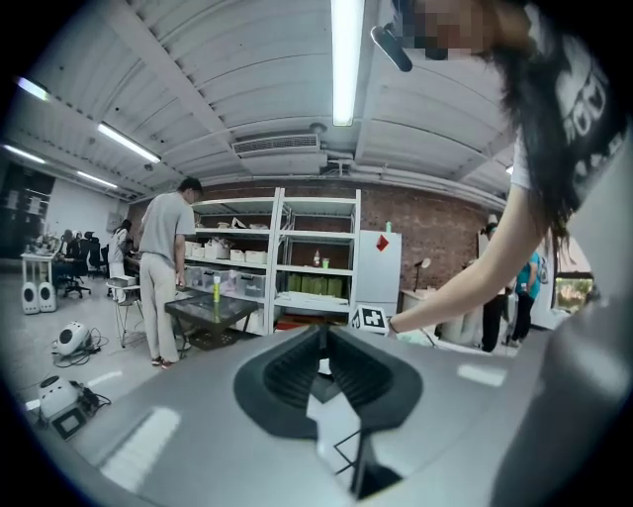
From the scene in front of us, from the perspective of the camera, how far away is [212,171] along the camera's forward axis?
274.9 centimetres

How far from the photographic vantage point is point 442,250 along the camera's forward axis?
2303mm

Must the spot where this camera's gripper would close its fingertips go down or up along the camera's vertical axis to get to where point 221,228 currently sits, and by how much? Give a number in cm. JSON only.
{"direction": "up", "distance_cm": 41.2}

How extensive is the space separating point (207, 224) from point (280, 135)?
7.366 feet

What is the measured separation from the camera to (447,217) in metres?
2.312

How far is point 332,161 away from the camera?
2.053m

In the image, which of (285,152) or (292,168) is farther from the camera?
(292,168)

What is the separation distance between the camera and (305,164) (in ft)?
7.126

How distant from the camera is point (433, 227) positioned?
2330mm

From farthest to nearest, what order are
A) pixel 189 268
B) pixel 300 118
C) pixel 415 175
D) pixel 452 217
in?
pixel 452 217
pixel 415 175
pixel 189 268
pixel 300 118

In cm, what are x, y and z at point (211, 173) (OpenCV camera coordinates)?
(-257.6, -187.4, 281.8)

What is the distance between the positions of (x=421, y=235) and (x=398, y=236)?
104.5cm

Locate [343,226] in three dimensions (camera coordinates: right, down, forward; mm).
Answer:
(386, -440, 2407)

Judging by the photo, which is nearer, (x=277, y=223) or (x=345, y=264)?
(x=277, y=223)

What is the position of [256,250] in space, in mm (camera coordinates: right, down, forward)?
(-1092, -51, 2444)

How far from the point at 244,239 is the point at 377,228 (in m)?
2.304

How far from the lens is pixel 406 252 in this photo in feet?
7.720

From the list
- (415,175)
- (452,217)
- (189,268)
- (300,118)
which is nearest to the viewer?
(300,118)

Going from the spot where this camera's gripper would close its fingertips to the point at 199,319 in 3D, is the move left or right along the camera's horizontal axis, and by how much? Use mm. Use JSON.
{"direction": "left", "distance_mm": 850}

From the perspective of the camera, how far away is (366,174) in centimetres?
220.1

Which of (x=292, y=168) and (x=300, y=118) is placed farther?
(x=292, y=168)

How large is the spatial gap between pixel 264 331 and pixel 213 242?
58.83 inches

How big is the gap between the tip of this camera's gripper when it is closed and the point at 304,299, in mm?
1746

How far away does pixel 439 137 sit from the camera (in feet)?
4.647

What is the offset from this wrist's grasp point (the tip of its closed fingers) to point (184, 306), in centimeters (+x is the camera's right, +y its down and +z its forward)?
(-111.8, 38.5, 82.2)

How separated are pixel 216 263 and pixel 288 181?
1888mm

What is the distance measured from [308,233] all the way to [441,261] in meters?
2.463
